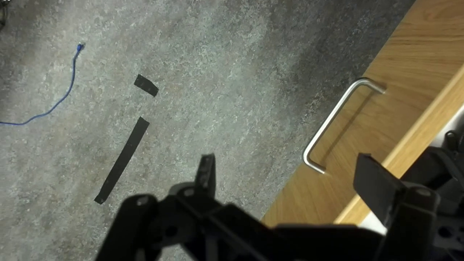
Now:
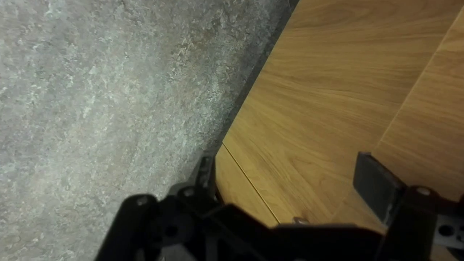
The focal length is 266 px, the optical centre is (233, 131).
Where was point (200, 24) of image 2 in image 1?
[332, 82]
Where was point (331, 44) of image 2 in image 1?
hidden
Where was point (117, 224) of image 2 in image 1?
on the gripper
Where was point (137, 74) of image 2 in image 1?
[279, 117]
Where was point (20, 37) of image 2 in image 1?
[212, 91]
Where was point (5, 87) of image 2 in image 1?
[199, 121]
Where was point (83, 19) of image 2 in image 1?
[250, 80]
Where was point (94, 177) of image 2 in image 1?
[239, 184]
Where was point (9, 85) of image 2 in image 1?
[202, 119]
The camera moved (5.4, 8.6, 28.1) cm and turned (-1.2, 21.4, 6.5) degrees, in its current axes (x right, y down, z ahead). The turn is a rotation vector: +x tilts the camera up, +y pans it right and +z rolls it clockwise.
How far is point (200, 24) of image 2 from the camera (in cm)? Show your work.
Match in image 1: (332, 82)
Lens distortion: small
With the camera's turn undone = (332, 82) rotated by (1.2, -21.4, -6.5) degrees = (223, 74)
Disparity in y = 74 - 24 = 50 px
Pixels from centre = 74 - 131 = -57 px
Depth = (focal length * move down - pixels from centre * move ahead) / disparity = (266 * 8.6 - (-57) * 28.1) / 50 = (2287.6 - (-1601.7)) / 50 = 3889.3 / 50 = 77.8 cm
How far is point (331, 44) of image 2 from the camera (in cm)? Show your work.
Match in image 1: hidden, so can't triangulate
Depth by eye ~ 52.5 cm
